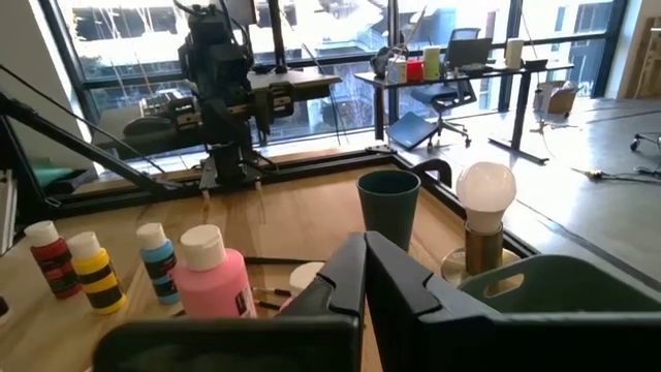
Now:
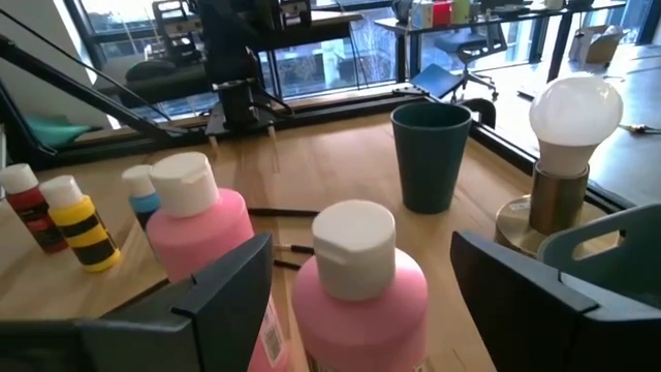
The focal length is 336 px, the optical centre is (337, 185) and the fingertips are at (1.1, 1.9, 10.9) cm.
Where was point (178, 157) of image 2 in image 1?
[199, 229]
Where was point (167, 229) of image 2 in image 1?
[189, 279]
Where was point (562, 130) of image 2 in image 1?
[477, 201]
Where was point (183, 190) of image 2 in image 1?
[203, 252]
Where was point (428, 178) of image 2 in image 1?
[387, 233]
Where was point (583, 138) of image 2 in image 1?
[492, 207]
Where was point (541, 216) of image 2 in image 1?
[473, 263]
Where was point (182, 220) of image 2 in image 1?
[200, 273]
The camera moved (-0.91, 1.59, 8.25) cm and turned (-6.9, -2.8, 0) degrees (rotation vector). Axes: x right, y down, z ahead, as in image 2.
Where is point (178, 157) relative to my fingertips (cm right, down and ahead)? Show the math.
Match in image 1: (199, 229)
Lens distortion: small
With the camera's turn undone = (199, 229) rotated by (6.9, 2.8, 0) degrees = (219, 188)
Disparity in x = 219 - 178 = 41 px
Pixels from centre = 219 - 337 = -118 px
Depth = (focal length * move right - pixels from centre * move ahead) / disparity = (336 * (-0.91) - (-118) * 8.25) / 41 = (-305.76 - (-973.5)) / 41 = 667.74 / 41 = 16.3 cm
Right of the camera = (x - centre x) * depth / focal length = (178 - 337) * 16.3 / 336 = -7.7 cm
Down from the camera = (y - centre y) * depth / focal length = (157 - 185) * 16.3 / 336 = -1.4 cm
Offset = (right, down, depth) - fingertips = (-7.7, -1.4, 16.3) - (1.1, 1.9, 10.9) = (-8.8, -3.3, 5.4) cm
Would closing now pinch that exact spot? no
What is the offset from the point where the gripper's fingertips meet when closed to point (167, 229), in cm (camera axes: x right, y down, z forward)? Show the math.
Match in image 1: (189, 279)
Lens distortion: small
With the camera's turn undone = (189, 279) rotated by (6.9, 2.8, 0) degrees = (212, 235)
Disparity in x = 212 - 167 = 45 px
Pixels from centre = 212 - 337 = -125 px
Depth = (focal length * move right - pixels from centre * move ahead) / disparity = (336 * (-0.91) - (-125) * 8.25) / 45 = (-305.76 - (-1031.25)) / 45 = 725.49 / 45 = 16.1 cm
Right of the camera = (x - centre x) * depth / focal length = (167 - 337) * 16.1 / 336 = -8.1 cm
Down from the camera = (y - centre y) * depth / focal length = (229 - 185) * 16.1 / 336 = 2.1 cm
Offset = (right, down, depth) - fingertips = (-8.1, 2.1, 16.1) - (1.1, 1.9, 10.9) = (-9.2, 0.2, 5.2) cm
Would closing now pinch that exact spot? no
